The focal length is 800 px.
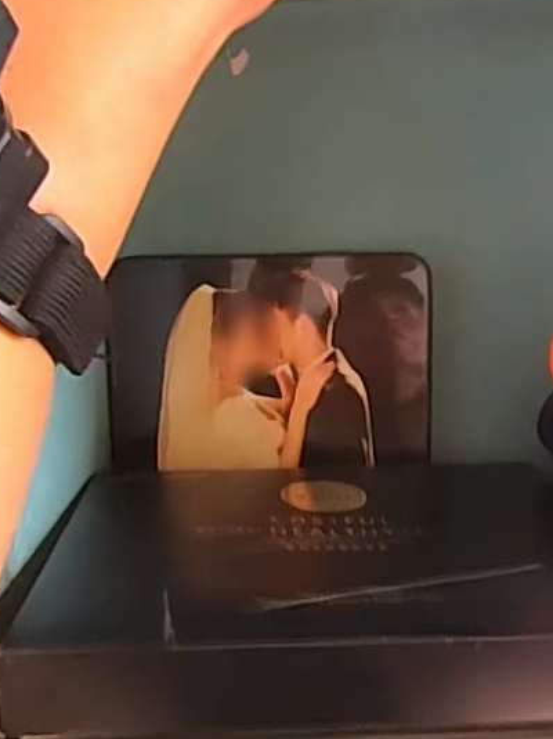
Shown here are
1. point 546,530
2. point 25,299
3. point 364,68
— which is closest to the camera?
point 25,299

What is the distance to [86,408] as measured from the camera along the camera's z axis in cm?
56.8

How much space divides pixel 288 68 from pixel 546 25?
201 millimetres

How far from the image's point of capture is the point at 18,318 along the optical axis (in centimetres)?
17.6

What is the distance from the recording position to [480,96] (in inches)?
25.10

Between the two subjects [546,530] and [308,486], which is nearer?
[546,530]

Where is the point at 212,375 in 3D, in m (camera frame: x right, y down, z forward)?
(-0.050, 0.005, 0.620)

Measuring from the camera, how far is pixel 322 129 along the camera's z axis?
64.0 centimetres

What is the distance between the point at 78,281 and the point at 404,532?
1.529 ft

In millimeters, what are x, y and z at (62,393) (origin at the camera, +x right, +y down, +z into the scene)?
(-138, 16, 517)

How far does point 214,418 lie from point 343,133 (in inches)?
9.92

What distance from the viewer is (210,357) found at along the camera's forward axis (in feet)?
2.029

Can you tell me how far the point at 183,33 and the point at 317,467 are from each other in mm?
448

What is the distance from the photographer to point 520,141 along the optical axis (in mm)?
644

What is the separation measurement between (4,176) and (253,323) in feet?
1.495

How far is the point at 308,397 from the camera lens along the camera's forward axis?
615 mm

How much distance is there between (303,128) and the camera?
2.090 ft

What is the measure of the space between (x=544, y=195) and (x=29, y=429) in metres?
0.554

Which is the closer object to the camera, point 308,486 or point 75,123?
point 75,123

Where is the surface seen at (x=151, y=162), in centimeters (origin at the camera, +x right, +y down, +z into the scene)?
(-3.3, -5.5, 21.1)

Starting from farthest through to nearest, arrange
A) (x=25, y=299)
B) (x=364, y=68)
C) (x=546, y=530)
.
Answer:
1. (x=364, y=68)
2. (x=546, y=530)
3. (x=25, y=299)

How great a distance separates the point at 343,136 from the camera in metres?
0.645
